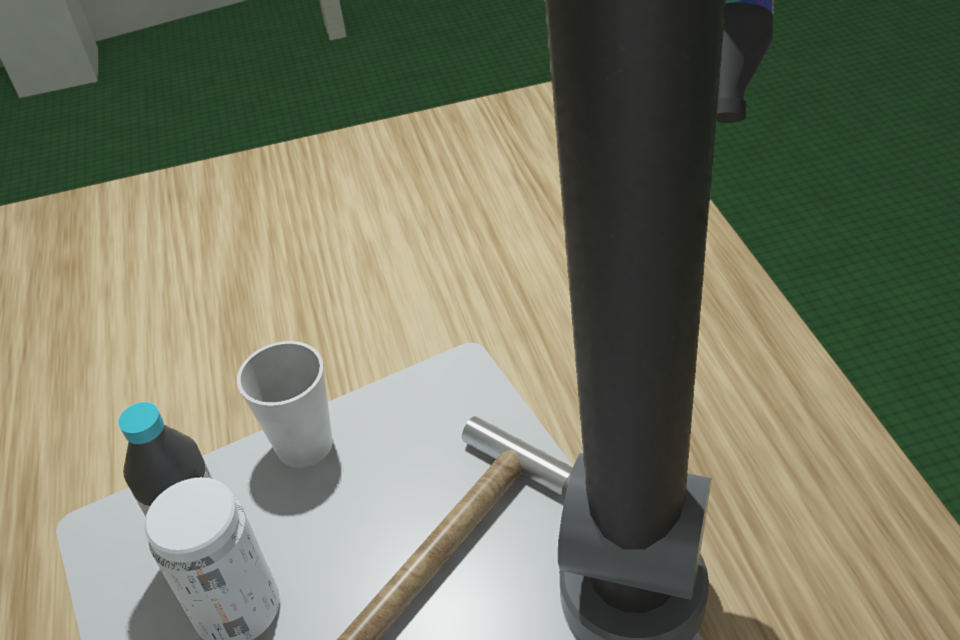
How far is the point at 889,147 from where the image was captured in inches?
102.97

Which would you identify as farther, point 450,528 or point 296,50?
point 296,50

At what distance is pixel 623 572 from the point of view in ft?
2.238

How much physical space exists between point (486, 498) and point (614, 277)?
1.410 ft

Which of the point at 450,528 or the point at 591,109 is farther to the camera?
the point at 450,528

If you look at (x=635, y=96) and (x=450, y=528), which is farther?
(x=450, y=528)

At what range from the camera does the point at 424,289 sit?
1.070m

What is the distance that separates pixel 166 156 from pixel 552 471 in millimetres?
2344

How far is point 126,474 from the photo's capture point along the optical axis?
0.751 m

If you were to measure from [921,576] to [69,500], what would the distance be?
2.431 feet

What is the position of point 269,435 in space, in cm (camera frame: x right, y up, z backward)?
(-18.8, -10.3, -87.5)

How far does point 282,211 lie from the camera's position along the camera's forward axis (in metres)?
1.193

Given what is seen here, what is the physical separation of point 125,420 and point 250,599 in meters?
0.167

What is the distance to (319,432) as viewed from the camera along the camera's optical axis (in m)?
0.884

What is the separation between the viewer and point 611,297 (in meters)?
0.462

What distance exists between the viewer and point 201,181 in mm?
1253

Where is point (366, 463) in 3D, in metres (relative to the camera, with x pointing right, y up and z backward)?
(-0.105, -0.133, -0.905)
